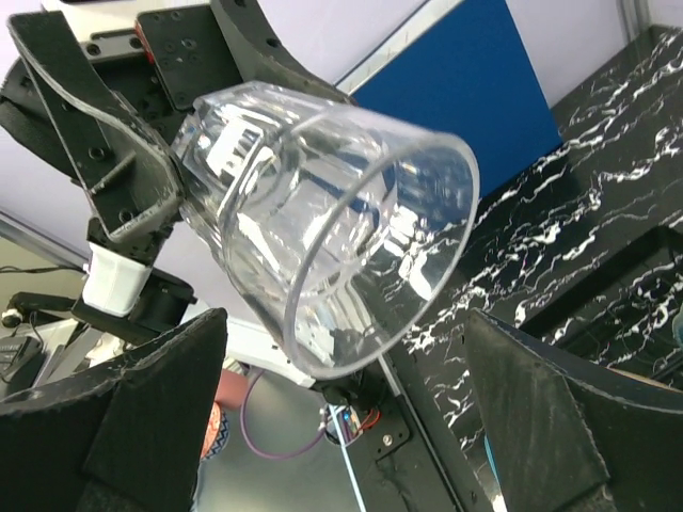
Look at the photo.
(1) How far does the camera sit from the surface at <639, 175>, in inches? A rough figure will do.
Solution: 24 inches
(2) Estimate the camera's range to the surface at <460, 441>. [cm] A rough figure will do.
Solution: 56 centimetres
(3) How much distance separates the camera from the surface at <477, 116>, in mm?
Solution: 664 millimetres
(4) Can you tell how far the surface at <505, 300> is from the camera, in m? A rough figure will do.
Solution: 0.63 metres
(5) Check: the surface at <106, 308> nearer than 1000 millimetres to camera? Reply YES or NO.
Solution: YES
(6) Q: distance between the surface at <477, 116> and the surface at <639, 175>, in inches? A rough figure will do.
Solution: 10 inches
